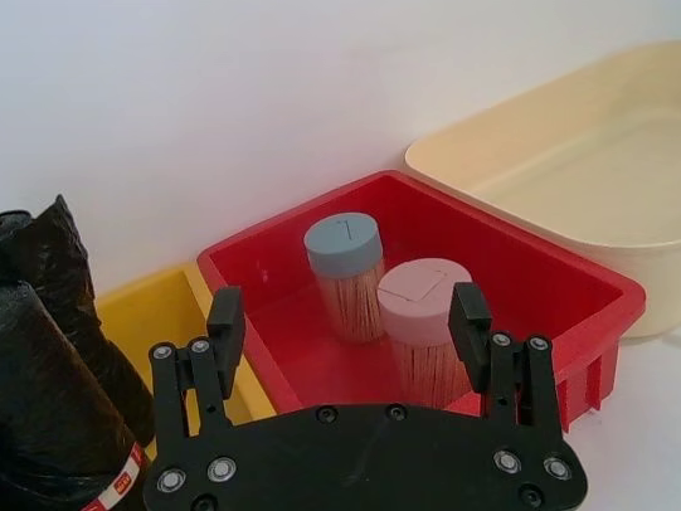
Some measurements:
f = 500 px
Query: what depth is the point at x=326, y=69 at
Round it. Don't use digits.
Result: forty-one centimetres
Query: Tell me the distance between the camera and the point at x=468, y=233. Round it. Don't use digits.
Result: thirty-seven centimetres
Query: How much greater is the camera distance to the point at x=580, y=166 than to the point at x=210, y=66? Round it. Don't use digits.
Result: seventeen centimetres
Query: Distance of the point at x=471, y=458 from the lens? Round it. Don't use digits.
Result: eleven centimetres
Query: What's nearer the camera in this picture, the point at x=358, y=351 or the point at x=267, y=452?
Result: the point at x=267, y=452
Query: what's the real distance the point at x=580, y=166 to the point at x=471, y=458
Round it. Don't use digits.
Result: fifty-one centimetres
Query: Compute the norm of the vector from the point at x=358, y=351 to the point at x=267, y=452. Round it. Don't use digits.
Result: twenty-six centimetres
